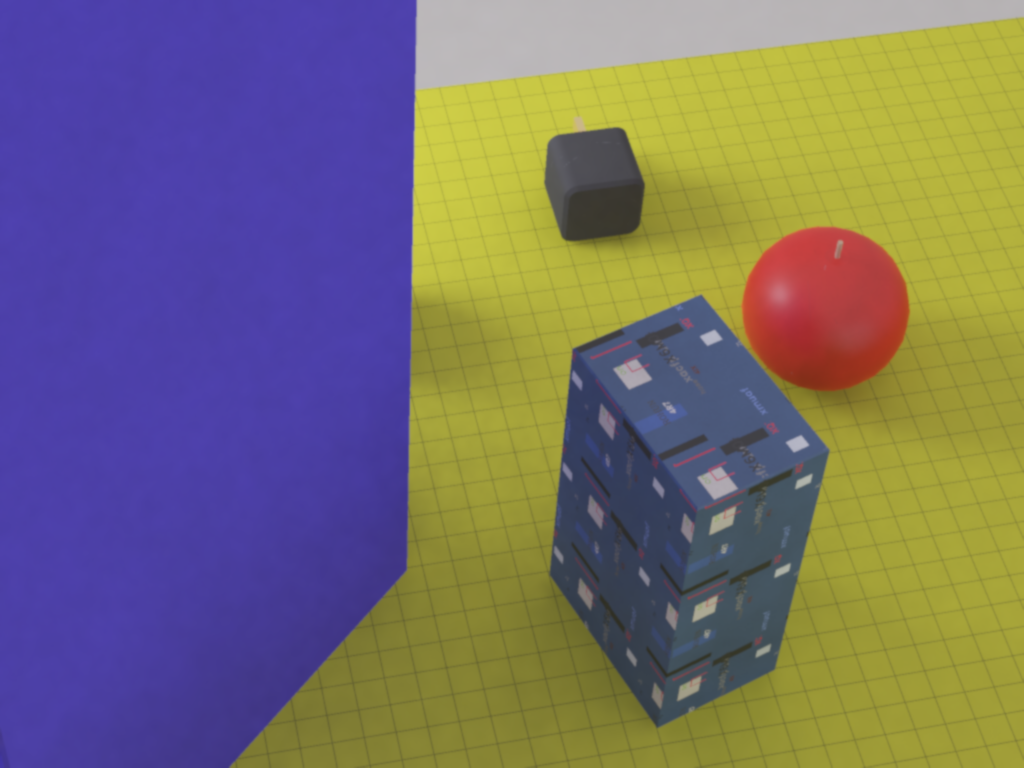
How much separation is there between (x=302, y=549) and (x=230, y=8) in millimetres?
309

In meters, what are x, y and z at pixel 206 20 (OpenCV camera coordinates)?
(-0.091, -0.108, 0.682)

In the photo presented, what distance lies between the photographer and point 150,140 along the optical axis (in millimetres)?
688

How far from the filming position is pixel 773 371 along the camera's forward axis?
1.119 m

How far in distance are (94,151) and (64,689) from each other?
9.30 inches

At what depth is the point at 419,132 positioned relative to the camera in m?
1.239

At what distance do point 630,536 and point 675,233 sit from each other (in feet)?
0.941

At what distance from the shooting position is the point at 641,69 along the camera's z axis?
50.34 inches

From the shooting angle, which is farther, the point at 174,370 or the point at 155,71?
the point at 174,370

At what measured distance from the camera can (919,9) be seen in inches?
104.58

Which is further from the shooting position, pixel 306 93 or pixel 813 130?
pixel 813 130

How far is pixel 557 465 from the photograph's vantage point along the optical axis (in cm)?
110.0

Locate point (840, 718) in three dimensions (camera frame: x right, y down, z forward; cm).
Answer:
(14.6, 14.8, 101.8)

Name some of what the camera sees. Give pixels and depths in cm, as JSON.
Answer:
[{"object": "charger", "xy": [593, 183], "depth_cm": 116.3}]

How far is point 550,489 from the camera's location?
1.091 metres

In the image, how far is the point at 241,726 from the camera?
978mm

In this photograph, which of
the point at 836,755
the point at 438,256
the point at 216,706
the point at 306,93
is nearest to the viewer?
the point at 306,93

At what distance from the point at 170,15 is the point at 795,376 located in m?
0.511
